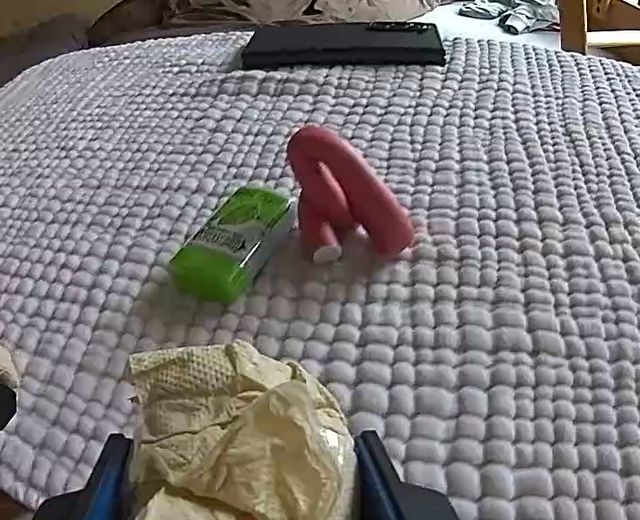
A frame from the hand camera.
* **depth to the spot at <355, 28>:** 428 millimeters.
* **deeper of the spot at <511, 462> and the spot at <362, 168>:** The spot at <362, 168>.
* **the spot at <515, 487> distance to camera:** 159 millimeters.
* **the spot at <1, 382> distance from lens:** 149 millimeters.
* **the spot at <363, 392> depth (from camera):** 190 millimeters.
